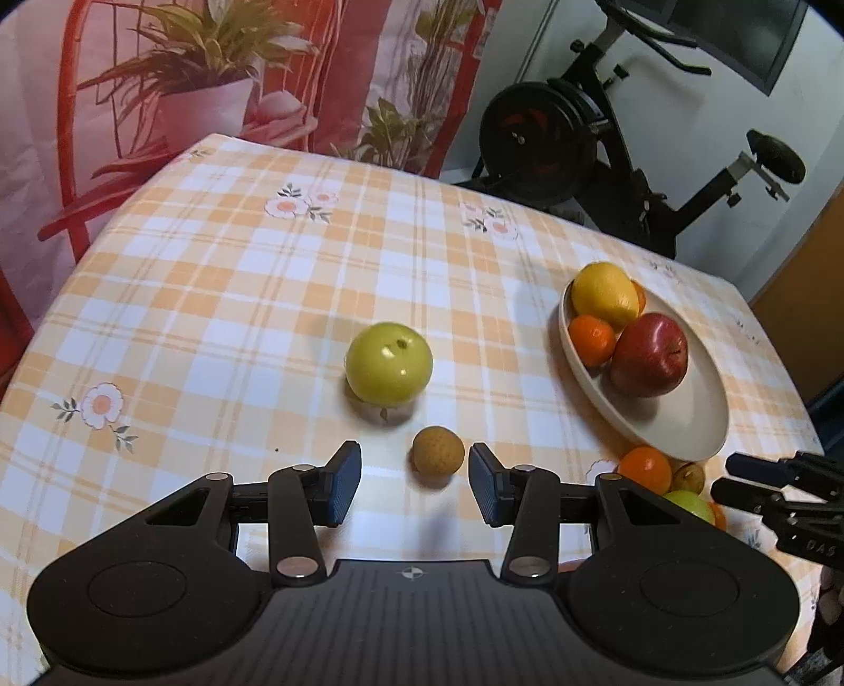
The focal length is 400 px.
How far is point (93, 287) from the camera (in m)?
0.217
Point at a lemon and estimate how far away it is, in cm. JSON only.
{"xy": [602, 289], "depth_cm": 28.1}
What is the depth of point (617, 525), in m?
0.068
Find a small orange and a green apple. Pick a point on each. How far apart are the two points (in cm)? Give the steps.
Small orange: at (593, 336), depth ≈ 26.5 cm
Green apple: at (388, 358), depth ≈ 19.9 cm
Gap in the image plane ≈ 14.4 cm
Depth gap = 26.5 − 19.9 = 6.6 cm
Straight-line distance = √(gap in the image plane² + depth gap²) = √(14.4² + 6.6²) = 15.8 cm
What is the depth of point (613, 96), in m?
1.118
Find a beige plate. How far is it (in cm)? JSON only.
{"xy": [684, 422], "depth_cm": 28.1}
